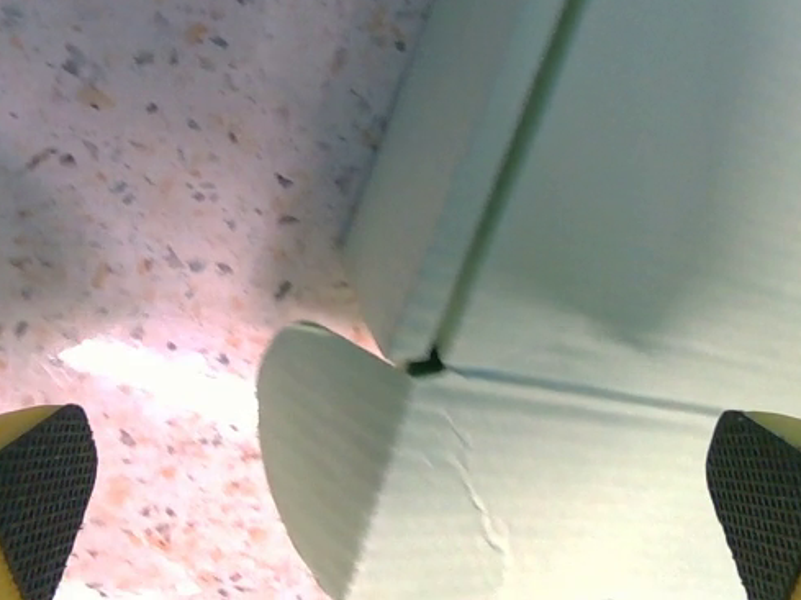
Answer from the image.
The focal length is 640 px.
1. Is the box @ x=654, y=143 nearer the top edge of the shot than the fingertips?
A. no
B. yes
B
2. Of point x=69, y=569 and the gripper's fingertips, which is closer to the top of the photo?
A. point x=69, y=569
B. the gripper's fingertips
B
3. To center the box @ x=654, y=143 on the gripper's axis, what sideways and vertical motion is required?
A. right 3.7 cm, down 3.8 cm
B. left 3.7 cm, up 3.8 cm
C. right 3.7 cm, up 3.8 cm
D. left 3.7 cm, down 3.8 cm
C
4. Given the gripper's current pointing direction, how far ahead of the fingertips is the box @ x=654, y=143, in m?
0.022 m
